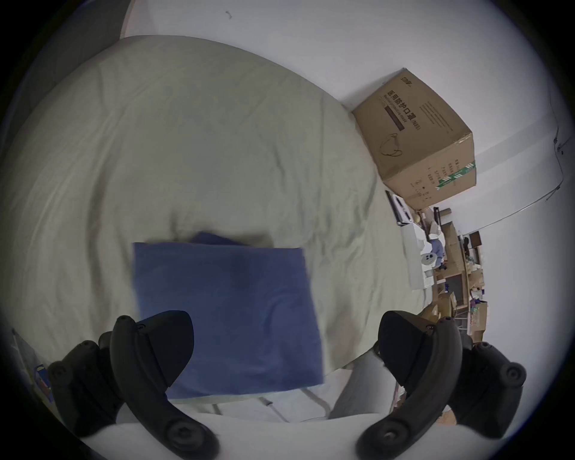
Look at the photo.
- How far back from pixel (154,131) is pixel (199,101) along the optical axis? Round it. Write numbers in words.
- seven centimetres
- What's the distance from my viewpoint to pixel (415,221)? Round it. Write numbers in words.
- eighty-two centimetres
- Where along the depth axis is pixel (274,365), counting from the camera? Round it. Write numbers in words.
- twenty centimetres
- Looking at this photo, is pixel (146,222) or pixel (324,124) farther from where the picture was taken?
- pixel (324,124)
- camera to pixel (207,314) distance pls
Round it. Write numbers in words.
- seventeen centimetres
